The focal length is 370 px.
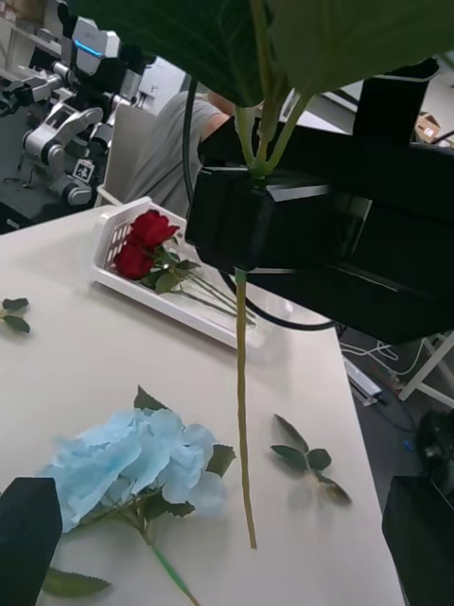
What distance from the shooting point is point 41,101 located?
2.165 meters

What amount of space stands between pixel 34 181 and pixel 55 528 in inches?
111.92

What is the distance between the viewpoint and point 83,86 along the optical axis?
2.041 m

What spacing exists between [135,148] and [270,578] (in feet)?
4.414

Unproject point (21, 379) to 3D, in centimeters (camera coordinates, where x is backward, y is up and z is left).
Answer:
(-41.7, -8.6, 23.1)

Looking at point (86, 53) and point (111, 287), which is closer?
point (111, 287)

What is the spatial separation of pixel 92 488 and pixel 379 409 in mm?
2469

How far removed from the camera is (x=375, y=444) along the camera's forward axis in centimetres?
205.5

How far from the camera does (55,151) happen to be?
195.8 cm

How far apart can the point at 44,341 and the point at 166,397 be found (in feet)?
0.578

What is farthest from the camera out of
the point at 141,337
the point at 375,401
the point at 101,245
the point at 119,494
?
the point at 375,401

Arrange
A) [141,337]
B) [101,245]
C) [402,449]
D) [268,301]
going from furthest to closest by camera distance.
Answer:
1. [402,449]
2. [268,301]
3. [101,245]
4. [141,337]

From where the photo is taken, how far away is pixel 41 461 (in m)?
0.349

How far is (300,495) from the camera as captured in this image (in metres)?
0.458

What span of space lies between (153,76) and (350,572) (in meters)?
3.203

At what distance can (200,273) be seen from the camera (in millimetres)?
871

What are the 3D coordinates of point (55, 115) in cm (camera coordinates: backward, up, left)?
(-201.5, 102.8, 92.9)

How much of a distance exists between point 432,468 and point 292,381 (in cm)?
176.4

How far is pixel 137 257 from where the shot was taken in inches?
27.08

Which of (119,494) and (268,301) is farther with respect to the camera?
(268,301)

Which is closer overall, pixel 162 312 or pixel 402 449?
pixel 162 312

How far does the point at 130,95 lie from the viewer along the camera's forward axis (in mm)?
2078

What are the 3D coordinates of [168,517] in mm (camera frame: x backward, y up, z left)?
(-360, -209, 55)
